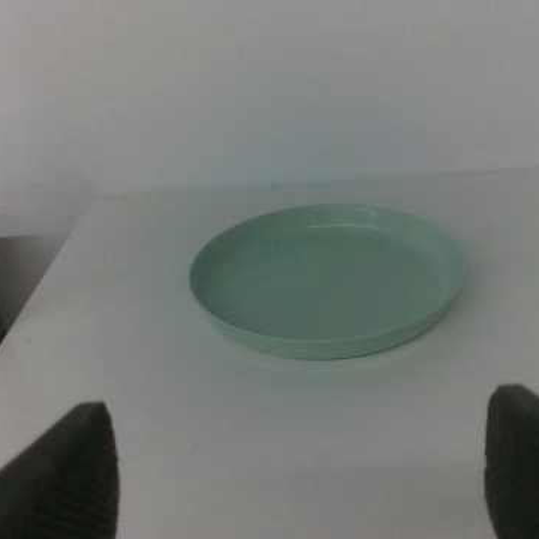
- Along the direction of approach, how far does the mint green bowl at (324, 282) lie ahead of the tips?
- 347 millimetres
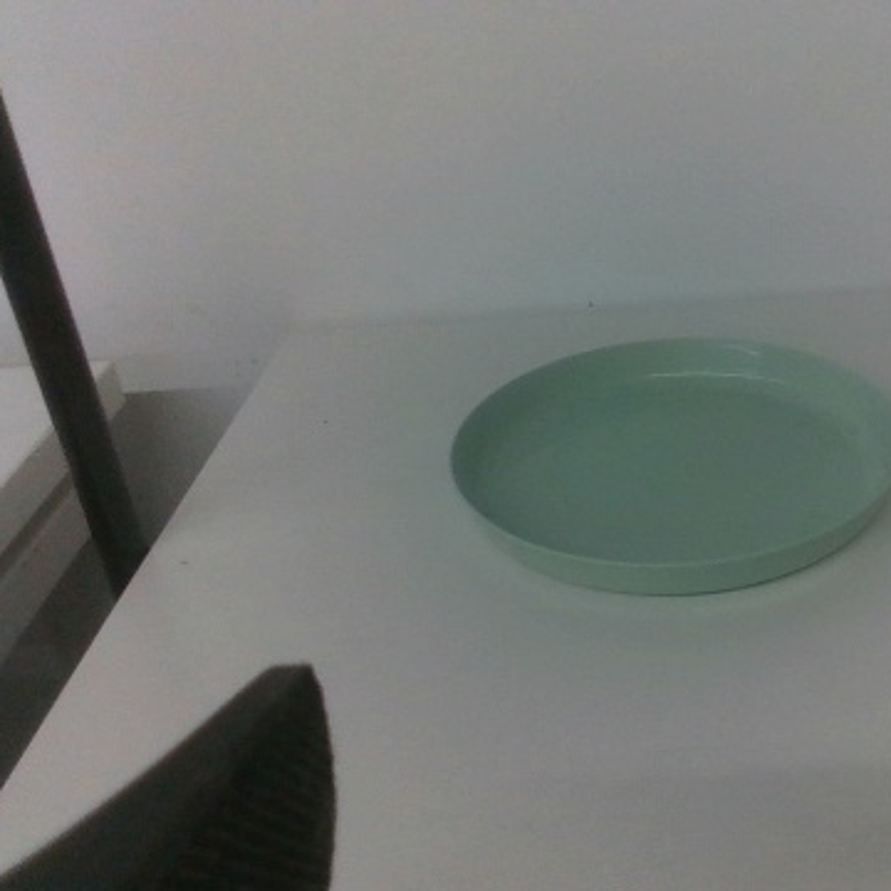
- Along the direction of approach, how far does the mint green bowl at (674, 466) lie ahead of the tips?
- 347 millimetres
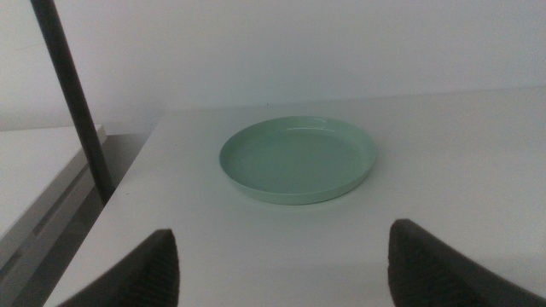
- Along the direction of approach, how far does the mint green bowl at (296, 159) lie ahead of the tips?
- 352 millimetres
